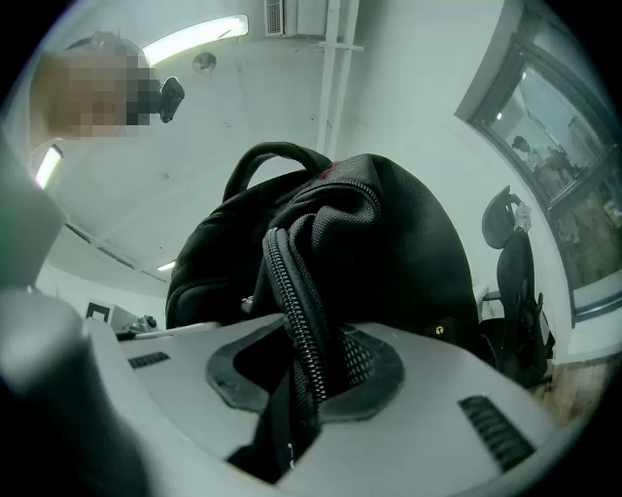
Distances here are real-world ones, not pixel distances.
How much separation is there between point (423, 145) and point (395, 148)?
1.056ft

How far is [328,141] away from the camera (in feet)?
5.485

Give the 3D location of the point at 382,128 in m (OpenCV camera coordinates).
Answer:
(0.720, -1.200, 1.178)

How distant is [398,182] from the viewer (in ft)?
0.368

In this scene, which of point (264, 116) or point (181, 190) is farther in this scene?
point (181, 190)

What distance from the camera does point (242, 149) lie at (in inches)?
72.95

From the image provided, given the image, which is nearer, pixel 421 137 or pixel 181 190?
pixel 421 137

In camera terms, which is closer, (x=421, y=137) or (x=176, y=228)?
(x=421, y=137)

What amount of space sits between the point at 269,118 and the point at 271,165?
74.8 centimetres

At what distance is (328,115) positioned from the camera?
142.8cm

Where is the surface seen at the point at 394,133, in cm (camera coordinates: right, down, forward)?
(78.0, -106.9, 108.3)

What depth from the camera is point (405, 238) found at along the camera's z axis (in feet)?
0.362

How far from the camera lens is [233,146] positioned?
174.4 centimetres

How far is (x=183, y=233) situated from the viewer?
8.875 ft

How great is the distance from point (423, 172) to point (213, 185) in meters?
2.912

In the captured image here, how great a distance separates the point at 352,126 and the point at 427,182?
1244mm

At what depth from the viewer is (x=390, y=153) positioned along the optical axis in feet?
4.068
